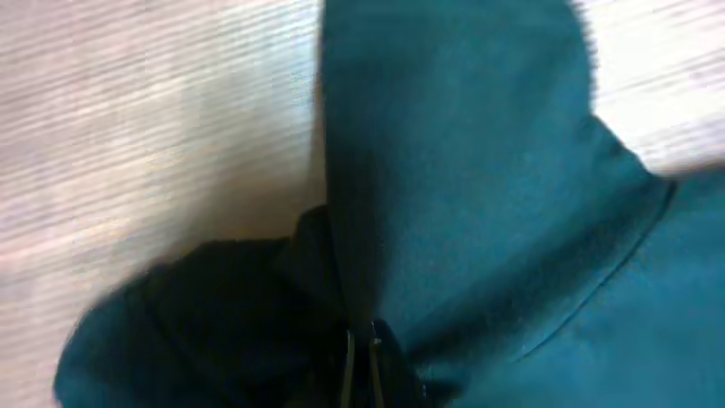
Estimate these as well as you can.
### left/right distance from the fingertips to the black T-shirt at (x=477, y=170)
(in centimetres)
Right by 4.1cm

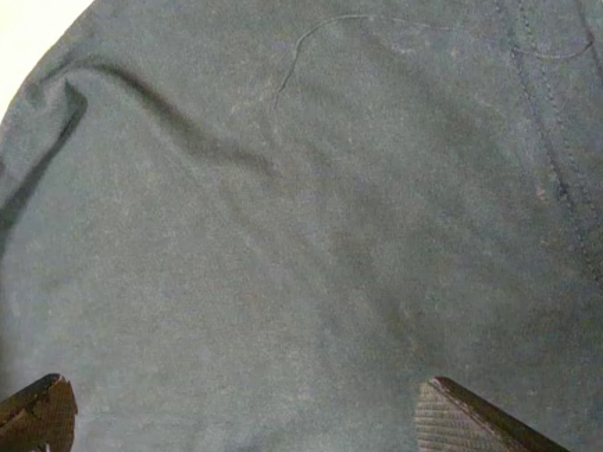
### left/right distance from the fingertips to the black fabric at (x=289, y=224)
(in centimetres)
Right by 2.0cm

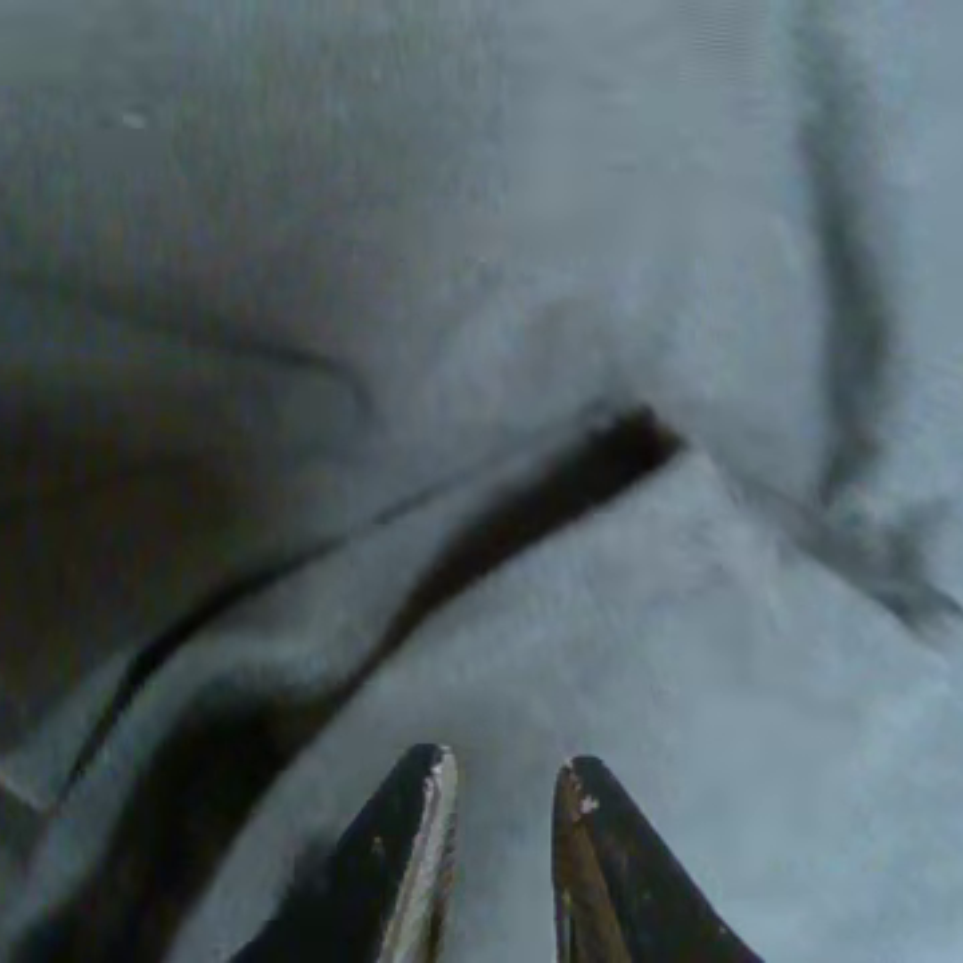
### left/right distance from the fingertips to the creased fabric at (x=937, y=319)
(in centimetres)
Right by 8.5cm

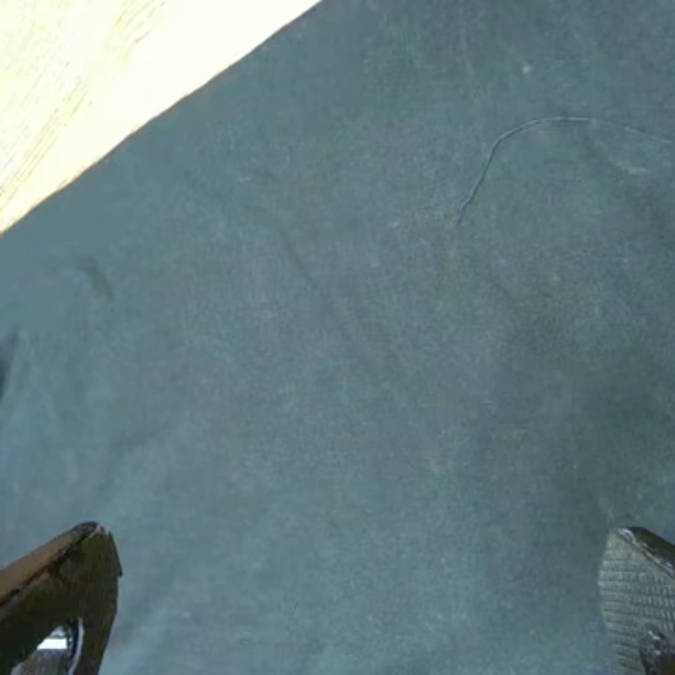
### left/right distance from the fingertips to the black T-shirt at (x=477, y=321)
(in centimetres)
Right by 3.8cm

